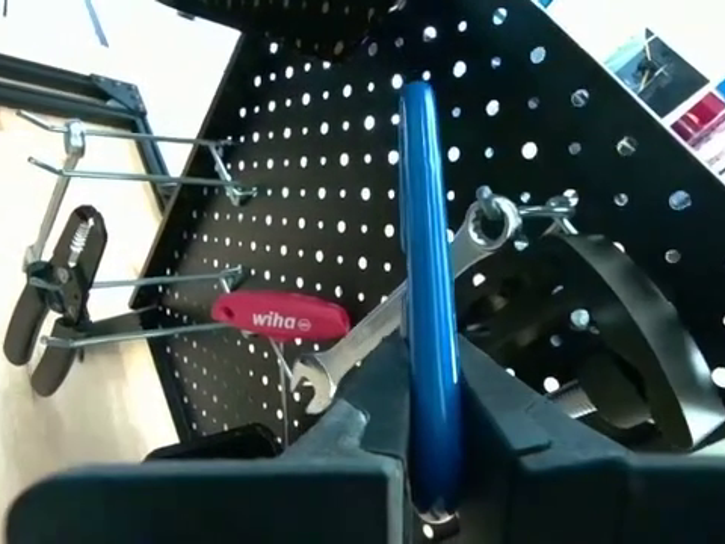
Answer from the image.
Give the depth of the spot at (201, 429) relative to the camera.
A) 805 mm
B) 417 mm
B) 417 mm
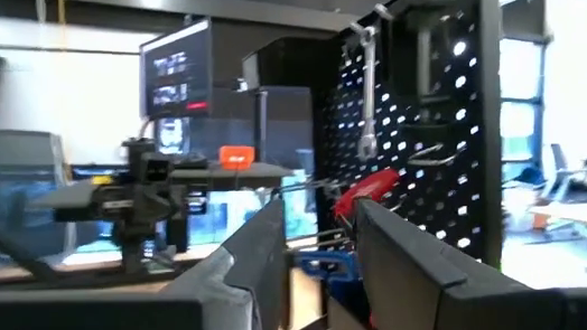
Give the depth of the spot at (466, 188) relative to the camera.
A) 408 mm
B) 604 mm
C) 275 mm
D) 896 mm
C) 275 mm
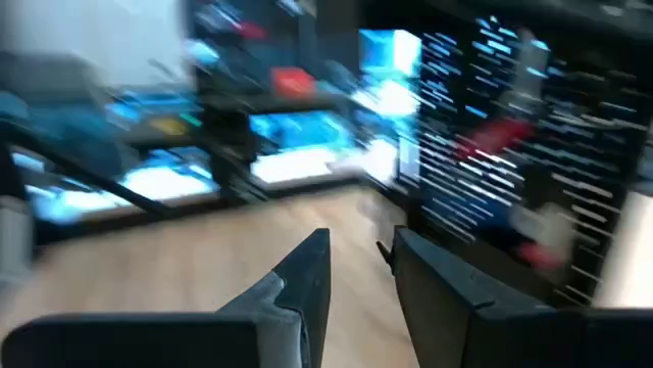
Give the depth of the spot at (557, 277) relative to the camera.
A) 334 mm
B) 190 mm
A) 334 mm
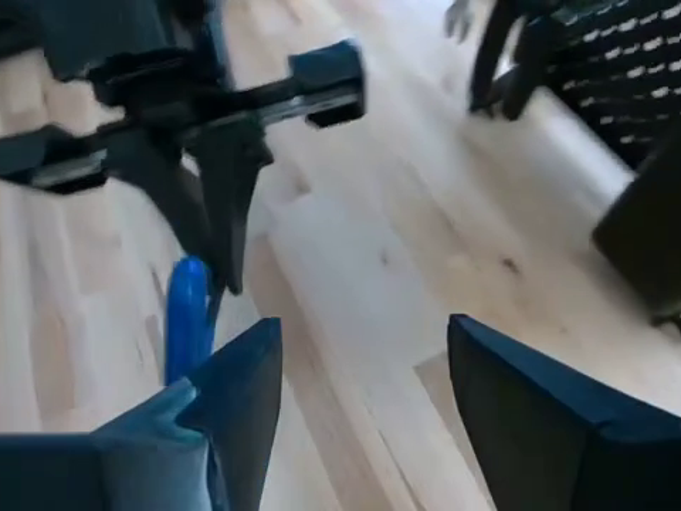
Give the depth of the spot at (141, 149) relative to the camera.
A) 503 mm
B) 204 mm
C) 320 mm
B) 204 mm
